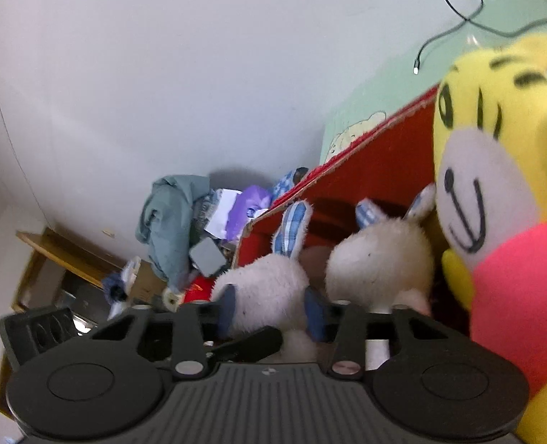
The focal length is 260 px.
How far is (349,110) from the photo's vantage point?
0.518m

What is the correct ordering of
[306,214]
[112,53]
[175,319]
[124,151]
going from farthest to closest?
[124,151] → [112,53] → [306,214] → [175,319]

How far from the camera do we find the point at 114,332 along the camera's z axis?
0.070 meters

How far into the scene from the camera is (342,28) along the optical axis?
405 millimetres

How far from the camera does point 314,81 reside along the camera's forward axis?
0.524 metres

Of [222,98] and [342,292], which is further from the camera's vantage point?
[222,98]

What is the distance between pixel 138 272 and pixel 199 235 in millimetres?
629

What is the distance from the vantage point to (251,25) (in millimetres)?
434

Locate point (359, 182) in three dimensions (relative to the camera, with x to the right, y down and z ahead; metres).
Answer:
(0.070, -0.032, 0.210)

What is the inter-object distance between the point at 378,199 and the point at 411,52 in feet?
1.320

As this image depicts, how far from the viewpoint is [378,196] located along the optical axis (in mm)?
215

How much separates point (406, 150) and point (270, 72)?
0.463 metres

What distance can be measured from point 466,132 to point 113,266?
8.269 feet

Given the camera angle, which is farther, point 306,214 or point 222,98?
point 222,98

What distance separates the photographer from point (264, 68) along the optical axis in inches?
20.48

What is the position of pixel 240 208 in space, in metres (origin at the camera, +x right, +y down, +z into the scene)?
(-0.078, -0.034, 0.642)

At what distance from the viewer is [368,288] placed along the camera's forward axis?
14.1cm

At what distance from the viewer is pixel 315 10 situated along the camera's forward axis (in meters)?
0.385

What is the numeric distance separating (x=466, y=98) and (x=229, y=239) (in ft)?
1.917

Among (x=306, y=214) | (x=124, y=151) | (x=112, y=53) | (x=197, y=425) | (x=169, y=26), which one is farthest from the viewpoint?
(x=124, y=151)

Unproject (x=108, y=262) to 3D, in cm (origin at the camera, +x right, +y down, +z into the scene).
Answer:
(-145.8, 35.3, 202.9)

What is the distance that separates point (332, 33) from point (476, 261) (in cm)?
50.8
